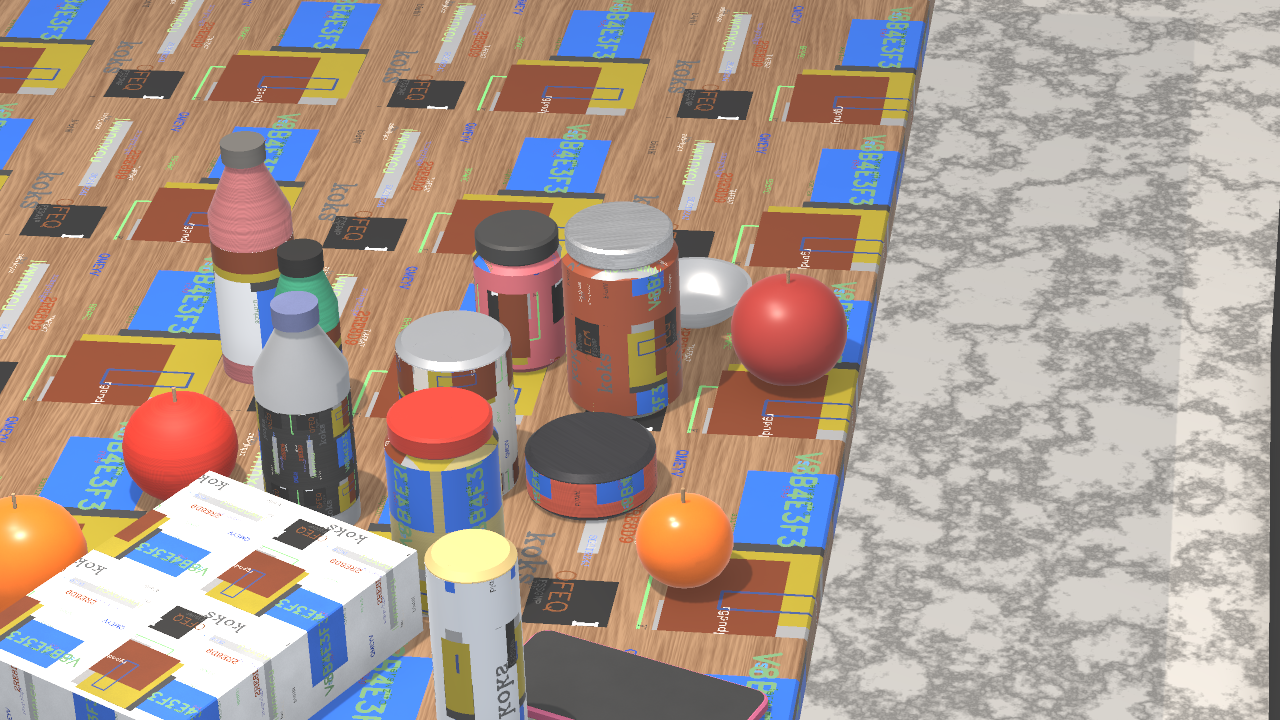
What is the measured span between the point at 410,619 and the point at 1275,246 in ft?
6.053

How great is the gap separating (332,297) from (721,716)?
441 millimetres

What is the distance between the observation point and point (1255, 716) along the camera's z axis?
10.398 ft

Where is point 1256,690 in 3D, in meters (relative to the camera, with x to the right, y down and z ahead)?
(0.536, 0.287, 3.202)

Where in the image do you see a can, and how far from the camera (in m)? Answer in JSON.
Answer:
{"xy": [591, 466], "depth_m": 2.353}

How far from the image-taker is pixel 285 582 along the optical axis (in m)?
2.205

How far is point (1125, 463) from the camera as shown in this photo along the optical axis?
3525 mm

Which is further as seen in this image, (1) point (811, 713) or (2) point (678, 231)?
(1) point (811, 713)

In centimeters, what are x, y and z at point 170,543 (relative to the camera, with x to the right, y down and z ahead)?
(-28.6, 11.2, 224.6)

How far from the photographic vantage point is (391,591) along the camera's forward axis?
7.287 feet

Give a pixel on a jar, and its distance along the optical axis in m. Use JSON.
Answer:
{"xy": [522, 284], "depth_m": 2.484}

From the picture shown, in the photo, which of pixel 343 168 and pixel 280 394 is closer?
pixel 280 394

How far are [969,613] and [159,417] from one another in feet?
3.759

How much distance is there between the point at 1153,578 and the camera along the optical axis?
11.009ft

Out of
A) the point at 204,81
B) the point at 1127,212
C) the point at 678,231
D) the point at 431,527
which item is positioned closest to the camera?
the point at 431,527

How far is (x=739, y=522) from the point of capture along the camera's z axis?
2.355 metres

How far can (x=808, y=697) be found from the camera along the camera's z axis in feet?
10.551

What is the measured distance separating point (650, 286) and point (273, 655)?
415mm

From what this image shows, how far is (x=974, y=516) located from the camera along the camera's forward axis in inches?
136.01
